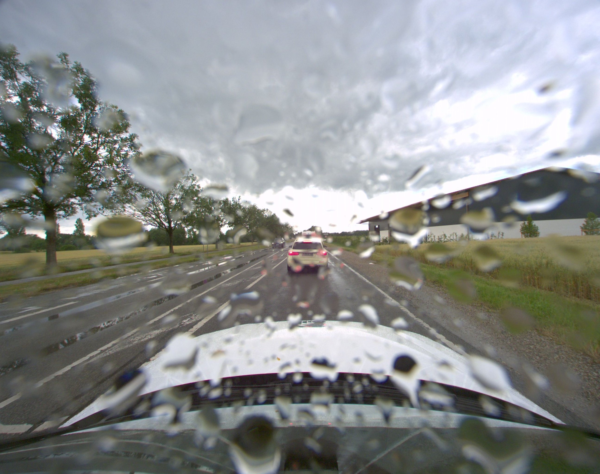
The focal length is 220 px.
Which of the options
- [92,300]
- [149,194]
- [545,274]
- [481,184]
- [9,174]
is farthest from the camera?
[481,184]

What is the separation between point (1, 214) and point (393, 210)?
52673 mm

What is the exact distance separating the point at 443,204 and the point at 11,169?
48.7m

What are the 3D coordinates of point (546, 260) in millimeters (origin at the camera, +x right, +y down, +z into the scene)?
(7894, 816, 7325)

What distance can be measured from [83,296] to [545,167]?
4931 centimetres

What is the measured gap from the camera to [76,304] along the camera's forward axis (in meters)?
6.04

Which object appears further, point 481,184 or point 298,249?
point 481,184

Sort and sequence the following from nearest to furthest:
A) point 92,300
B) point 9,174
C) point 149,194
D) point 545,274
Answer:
point 92,300, point 545,274, point 9,174, point 149,194

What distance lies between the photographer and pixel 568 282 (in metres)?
6.24

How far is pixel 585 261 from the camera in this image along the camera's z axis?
21.2 feet

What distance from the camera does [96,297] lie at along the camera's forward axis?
21.9 ft

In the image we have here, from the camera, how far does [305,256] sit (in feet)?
30.5

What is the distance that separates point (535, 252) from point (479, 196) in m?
29.7

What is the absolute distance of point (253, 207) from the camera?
2312 inches

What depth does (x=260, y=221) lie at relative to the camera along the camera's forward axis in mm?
69088

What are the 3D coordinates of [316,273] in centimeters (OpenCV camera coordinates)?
(52, 155, 932)

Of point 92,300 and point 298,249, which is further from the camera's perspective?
point 298,249

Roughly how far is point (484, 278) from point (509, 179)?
115 feet

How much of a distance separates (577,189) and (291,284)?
1867 inches

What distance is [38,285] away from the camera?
29.6ft

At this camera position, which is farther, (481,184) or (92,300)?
(481,184)

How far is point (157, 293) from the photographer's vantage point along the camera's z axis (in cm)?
664

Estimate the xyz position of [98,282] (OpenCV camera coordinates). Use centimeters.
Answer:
(-997, 225, 1086)
